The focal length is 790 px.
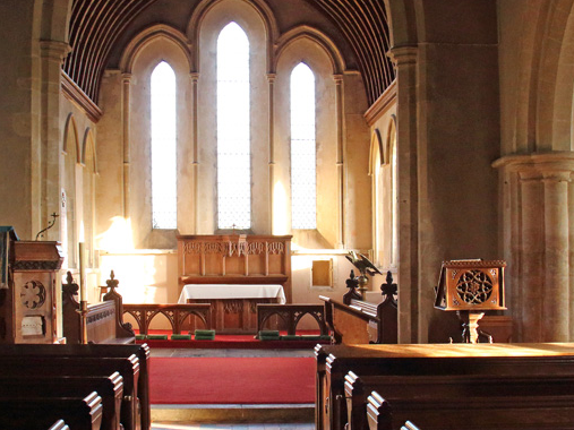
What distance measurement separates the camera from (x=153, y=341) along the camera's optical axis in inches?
427

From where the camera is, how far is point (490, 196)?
8.20 m

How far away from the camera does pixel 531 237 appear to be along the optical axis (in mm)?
7805

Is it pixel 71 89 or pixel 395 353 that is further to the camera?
pixel 71 89

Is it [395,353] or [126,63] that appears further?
[126,63]

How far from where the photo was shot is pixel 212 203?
610 inches

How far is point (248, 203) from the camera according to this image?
1572 centimetres

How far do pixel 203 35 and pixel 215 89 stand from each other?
1.06 metres

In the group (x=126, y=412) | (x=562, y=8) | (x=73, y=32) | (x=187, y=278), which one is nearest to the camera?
(x=126, y=412)

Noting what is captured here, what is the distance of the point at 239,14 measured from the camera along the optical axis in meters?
15.8

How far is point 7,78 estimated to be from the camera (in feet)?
25.8

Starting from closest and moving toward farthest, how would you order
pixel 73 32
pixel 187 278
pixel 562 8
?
pixel 562 8, pixel 73 32, pixel 187 278

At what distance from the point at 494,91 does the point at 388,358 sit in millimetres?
5071

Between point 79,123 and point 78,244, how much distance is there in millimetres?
2072

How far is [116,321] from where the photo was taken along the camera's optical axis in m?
10.7

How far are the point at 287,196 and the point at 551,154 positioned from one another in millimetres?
8283

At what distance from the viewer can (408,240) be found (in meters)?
8.13

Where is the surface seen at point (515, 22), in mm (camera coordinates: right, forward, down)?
(2236, 7973, -1881)

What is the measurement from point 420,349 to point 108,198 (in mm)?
11203

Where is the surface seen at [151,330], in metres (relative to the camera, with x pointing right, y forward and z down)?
(-2.44, 13.94, 2.08)

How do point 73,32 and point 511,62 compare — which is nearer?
point 511,62

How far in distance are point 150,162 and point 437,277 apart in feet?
29.1

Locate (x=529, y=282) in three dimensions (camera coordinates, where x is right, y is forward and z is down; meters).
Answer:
(2.36, 7.75, 0.66)
